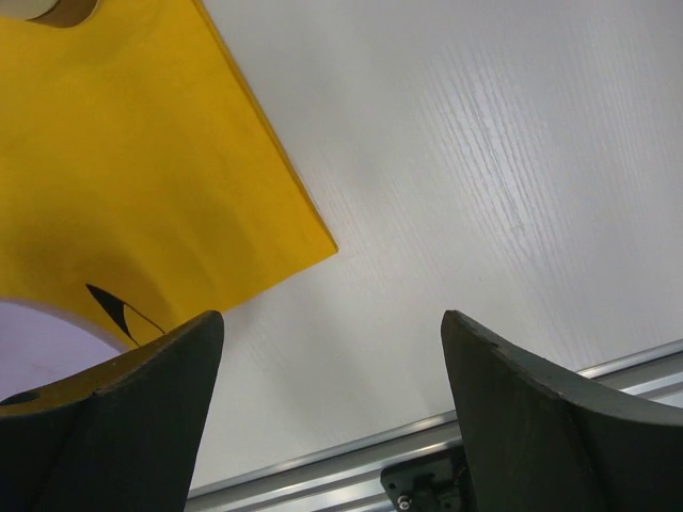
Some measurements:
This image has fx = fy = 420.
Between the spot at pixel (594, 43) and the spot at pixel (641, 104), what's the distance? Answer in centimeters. 5.3
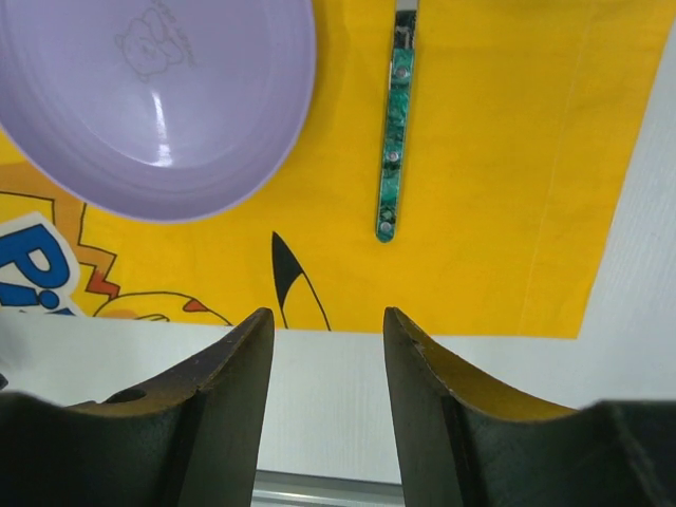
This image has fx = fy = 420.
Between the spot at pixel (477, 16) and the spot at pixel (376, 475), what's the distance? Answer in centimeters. 37.5
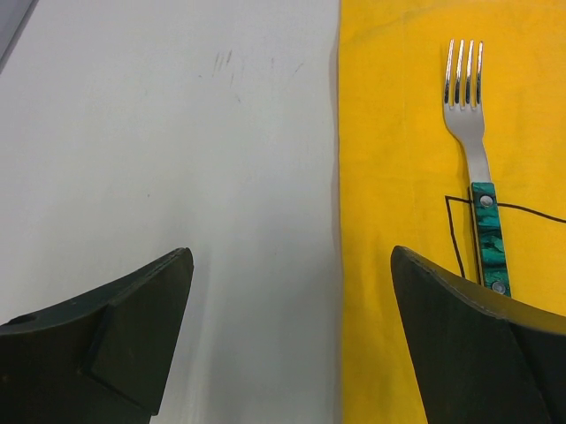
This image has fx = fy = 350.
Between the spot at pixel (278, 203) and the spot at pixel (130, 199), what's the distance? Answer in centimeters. 8.9
